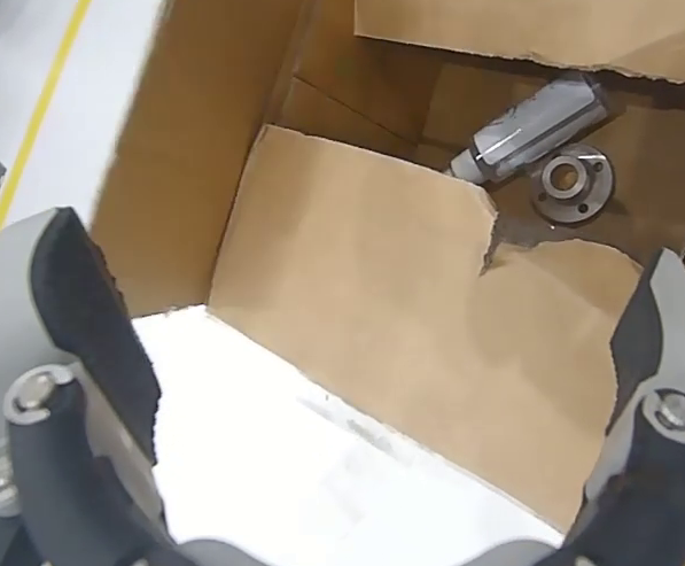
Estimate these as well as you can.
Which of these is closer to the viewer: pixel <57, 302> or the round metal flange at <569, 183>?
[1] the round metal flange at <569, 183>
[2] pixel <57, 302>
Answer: 2
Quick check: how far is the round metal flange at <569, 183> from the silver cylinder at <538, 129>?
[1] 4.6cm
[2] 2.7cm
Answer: 1
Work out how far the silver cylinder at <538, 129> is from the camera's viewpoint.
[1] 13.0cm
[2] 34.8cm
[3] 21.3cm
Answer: 2
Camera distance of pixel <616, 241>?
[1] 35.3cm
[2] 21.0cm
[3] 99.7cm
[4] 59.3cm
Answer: 1
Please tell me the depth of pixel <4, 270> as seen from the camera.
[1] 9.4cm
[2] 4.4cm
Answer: 1
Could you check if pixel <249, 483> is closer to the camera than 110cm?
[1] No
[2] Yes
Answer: 2
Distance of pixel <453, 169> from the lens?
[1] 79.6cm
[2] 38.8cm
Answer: 2
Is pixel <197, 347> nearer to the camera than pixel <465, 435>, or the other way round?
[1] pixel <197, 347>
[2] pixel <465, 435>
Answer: 2
